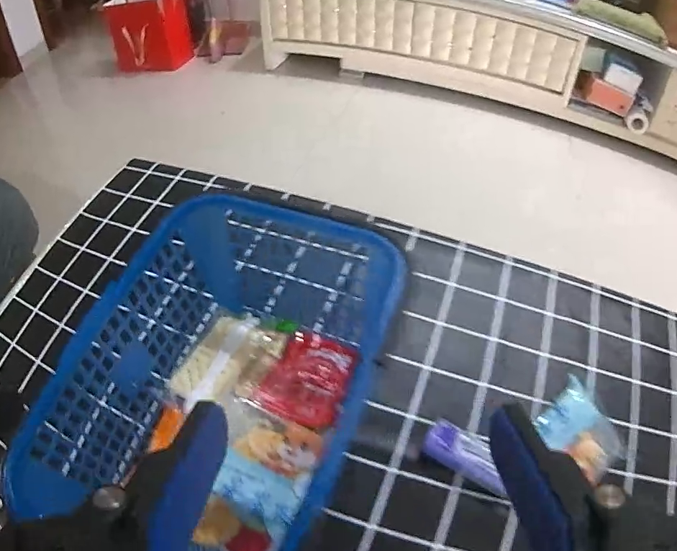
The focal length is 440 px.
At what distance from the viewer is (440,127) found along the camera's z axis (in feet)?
4.325

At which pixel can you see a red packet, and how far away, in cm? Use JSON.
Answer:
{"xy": [309, 376], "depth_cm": 33.8}

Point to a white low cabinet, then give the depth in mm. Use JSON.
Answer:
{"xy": [428, 27], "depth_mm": 1266}

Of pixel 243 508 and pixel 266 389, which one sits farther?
pixel 266 389

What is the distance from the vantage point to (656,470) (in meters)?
0.280

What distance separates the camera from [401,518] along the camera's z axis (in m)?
0.281

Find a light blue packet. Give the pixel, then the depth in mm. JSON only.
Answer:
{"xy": [575, 430], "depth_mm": 280}

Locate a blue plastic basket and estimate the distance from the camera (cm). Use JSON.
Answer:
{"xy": [104, 351], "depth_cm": 25.4}

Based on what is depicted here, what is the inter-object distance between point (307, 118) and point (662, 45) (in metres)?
1.199

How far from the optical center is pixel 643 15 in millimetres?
1013

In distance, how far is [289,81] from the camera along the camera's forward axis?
1539mm

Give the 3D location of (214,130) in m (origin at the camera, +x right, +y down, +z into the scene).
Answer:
(-0.410, -0.480, 1.362)

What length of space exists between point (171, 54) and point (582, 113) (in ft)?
5.307

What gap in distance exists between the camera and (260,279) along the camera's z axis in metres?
0.416

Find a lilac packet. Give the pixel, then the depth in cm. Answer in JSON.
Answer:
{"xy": [464, 455], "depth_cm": 28.9}

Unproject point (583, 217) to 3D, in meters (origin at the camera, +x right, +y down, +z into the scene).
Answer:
(0.675, -0.167, 1.082)

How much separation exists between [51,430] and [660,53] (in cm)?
160.5

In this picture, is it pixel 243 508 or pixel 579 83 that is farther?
pixel 579 83

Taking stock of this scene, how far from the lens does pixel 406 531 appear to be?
0.899 ft

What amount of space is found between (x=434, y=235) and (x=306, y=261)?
0.133m

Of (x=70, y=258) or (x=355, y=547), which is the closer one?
(x=355, y=547)

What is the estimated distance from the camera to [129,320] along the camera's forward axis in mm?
272

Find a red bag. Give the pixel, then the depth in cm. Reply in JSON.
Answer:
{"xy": [147, 30], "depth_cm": 151.6}
